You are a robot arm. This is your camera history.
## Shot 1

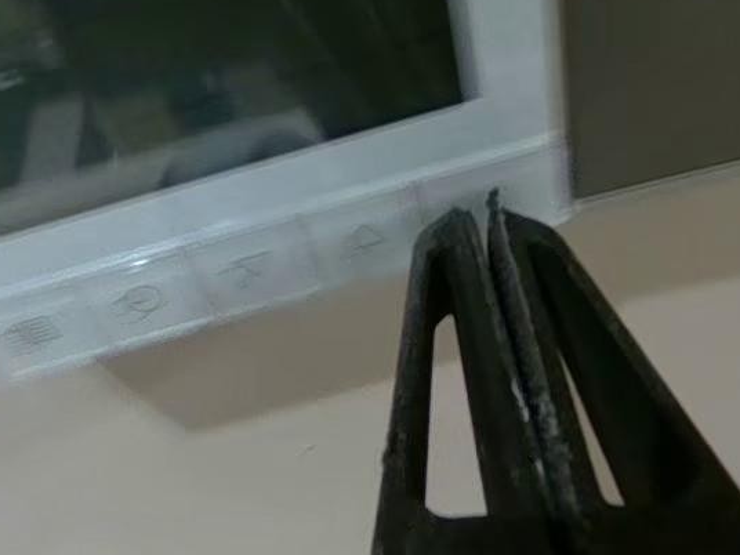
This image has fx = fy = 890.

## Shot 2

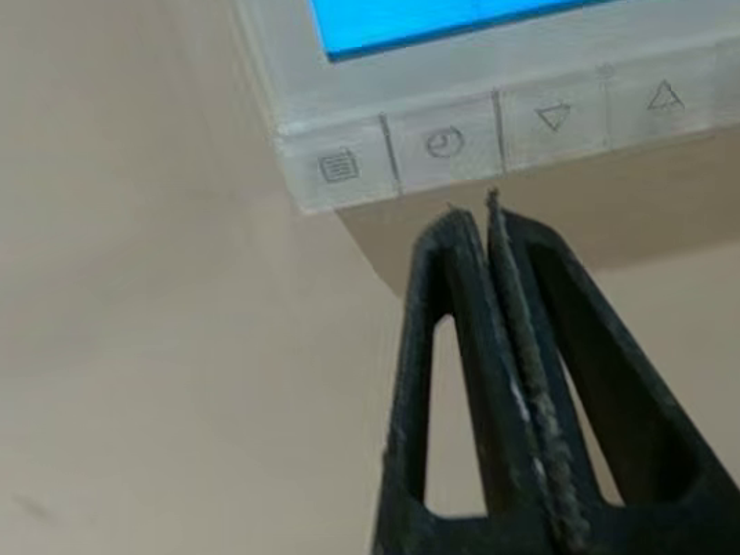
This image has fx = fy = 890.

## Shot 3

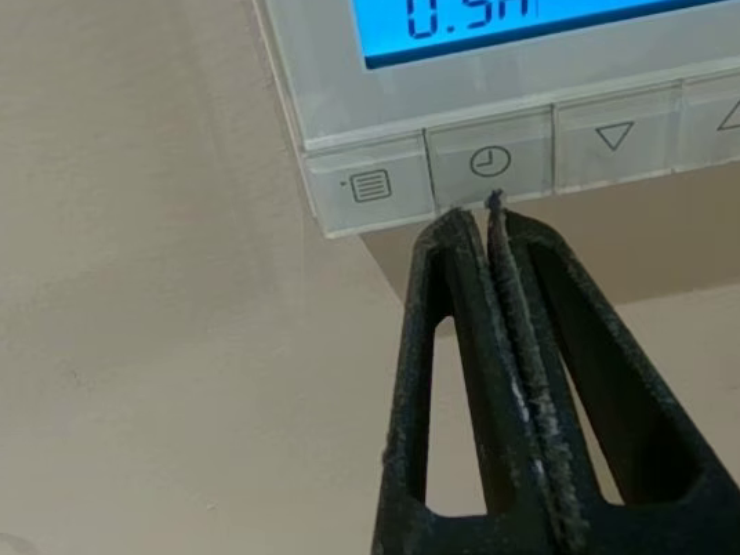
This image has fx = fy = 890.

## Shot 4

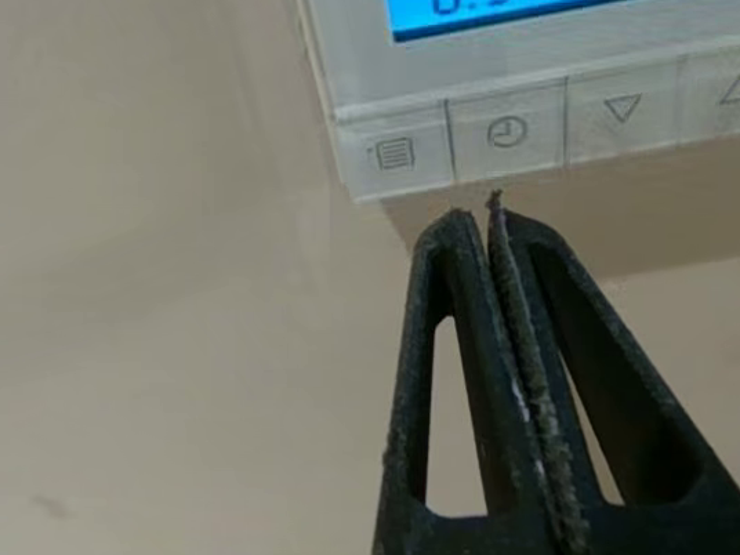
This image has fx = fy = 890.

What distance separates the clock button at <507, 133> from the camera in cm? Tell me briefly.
Its depth is about 12 centimetres.

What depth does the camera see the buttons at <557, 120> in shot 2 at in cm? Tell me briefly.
About 12 centimetres from the camera.

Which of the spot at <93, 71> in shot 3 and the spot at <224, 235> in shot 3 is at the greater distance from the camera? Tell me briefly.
My answer is the spot at <224, 235> in shot 3.

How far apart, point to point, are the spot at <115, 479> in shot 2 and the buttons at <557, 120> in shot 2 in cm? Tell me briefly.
My estimate is 16 centimetres.

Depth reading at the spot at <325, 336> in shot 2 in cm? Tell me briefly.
Estimated at 20 centimetres.

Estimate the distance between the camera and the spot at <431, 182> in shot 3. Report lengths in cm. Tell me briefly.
Roughly 11 centimetres.

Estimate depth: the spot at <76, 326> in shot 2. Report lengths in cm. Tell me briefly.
It's 19 centimetres away.

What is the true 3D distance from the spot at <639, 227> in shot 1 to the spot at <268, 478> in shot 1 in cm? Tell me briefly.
My estimate is 10 centimetres.

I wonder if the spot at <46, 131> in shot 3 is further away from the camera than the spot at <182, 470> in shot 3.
no

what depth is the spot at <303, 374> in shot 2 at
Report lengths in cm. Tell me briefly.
Approximately 21 centimetres.

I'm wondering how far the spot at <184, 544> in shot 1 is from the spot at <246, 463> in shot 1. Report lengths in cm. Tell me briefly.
Best guess: 3 centimetres.

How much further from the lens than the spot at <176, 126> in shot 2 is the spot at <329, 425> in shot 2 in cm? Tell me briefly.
Roughly 6 centimetres farther from the camera.

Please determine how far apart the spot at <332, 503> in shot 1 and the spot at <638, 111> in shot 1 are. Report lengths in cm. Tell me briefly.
Straight line: 12 centimetres.

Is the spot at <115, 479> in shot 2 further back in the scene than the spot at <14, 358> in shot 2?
yes

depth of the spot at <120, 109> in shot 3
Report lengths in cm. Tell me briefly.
Depth: 14 centimetres.

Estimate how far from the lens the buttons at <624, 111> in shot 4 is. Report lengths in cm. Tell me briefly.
Depth: 12 centimetres.

